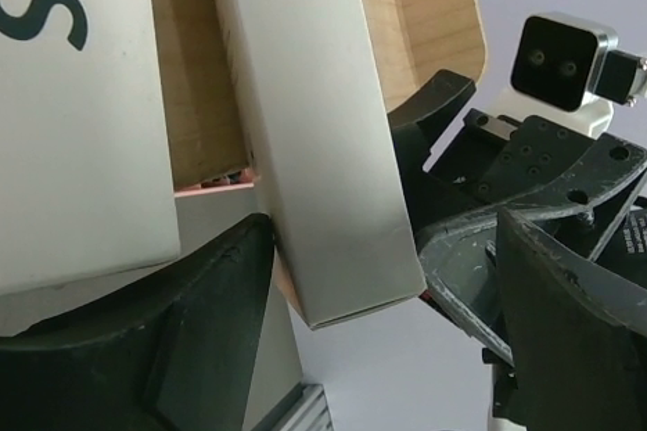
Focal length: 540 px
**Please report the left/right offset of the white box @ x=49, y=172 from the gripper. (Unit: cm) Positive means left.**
4.8

